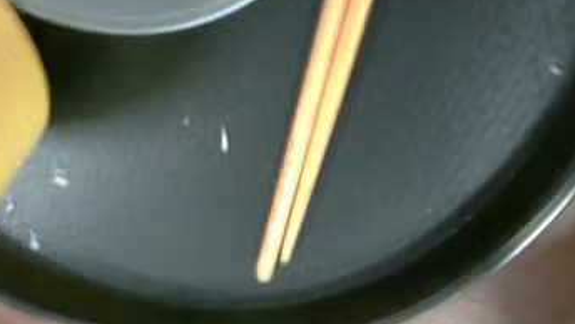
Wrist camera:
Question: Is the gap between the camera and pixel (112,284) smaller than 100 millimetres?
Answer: No.

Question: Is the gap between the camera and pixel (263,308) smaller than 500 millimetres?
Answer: Yes.

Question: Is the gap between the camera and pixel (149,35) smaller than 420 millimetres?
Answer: Yes.

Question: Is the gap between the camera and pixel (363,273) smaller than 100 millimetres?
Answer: No.

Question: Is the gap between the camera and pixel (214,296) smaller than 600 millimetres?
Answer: Yes.

